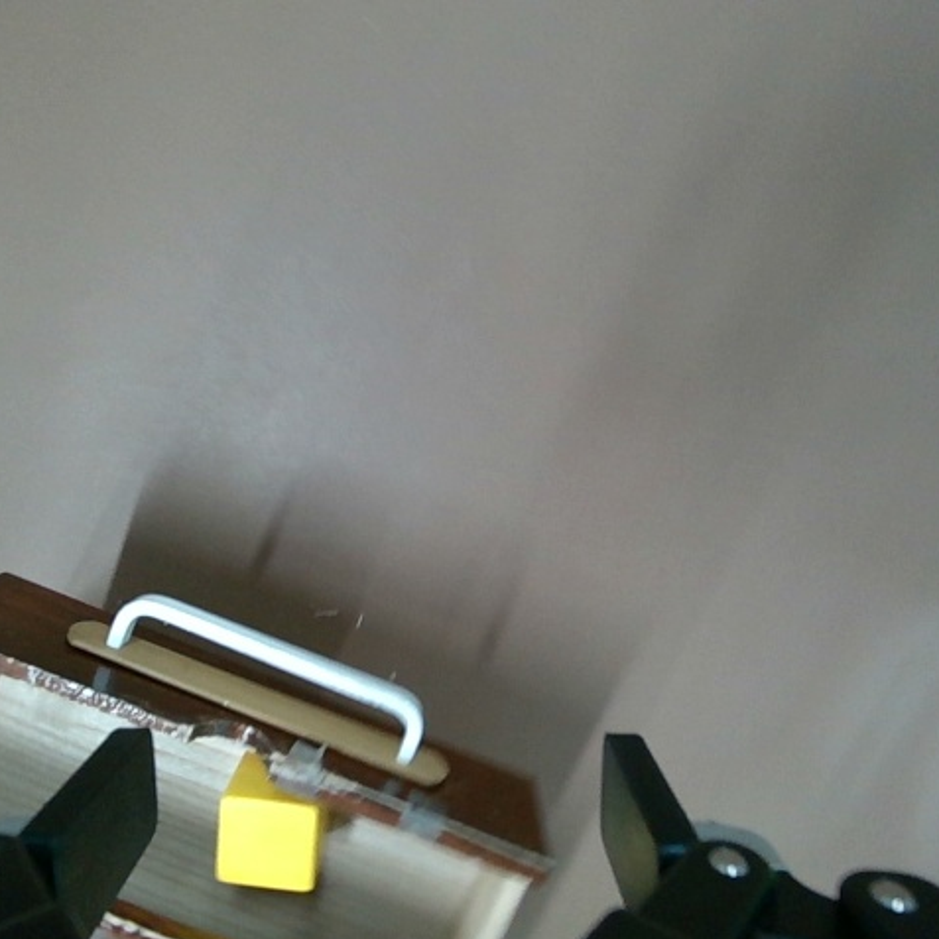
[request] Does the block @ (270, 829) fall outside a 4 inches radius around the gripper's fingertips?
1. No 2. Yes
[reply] 2
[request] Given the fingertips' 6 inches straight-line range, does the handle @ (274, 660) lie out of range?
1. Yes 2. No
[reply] 1
